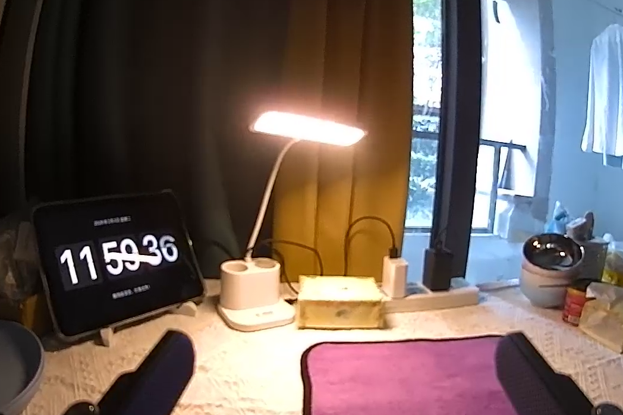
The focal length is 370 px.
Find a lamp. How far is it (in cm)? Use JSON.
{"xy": [249, 300], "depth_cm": 51.7}
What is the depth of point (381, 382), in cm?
37.6
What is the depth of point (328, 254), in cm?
63.0
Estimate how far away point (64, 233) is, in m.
0.377
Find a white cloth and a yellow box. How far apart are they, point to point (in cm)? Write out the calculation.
White cloth: at (616, 120), depth ≈ 149.8 cm
Yellow box: at (329, 300), depth ≈ 49.3 cm
Difference in the image plane ≈ 167.0 cm
Depth difference = 149.8 − 49.3 = 100.5 cm
Distance = √(difference in the image plane² + depth difference²) = √(167.0² + 100.5²) = 194.9 cm
